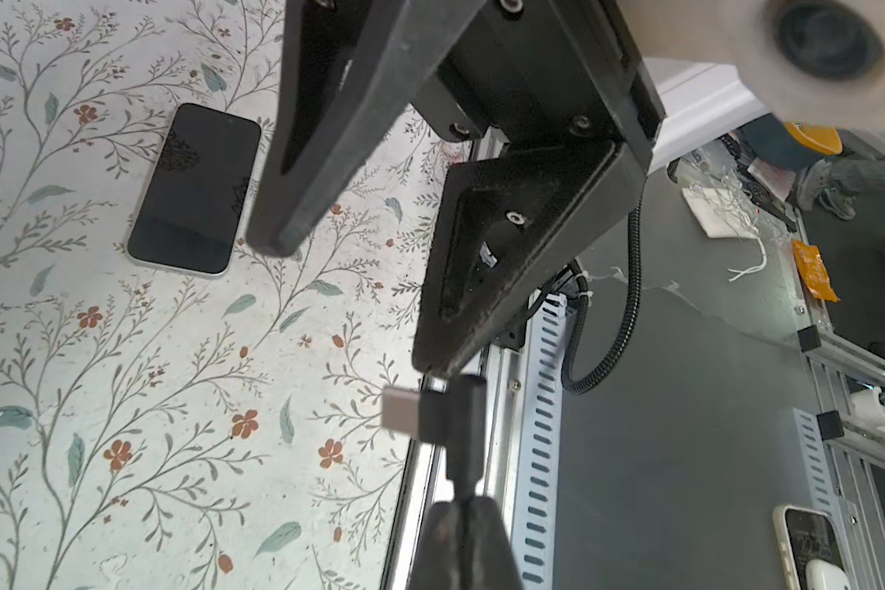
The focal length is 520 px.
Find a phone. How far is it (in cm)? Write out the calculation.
Position in the image: (193, 190)
Opposite edges: (173, 268), (218, 110)
Size in the image = √((218 - 173)² + (268 - 110)²) = 164 px
True size ≈ 13.8 cm
Depth = focal length · true size / size in the image = 520 · 13.8 / 164 = 43.8 cm
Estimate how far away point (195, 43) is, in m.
0.485
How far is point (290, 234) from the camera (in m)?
0.100
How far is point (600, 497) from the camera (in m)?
0.451
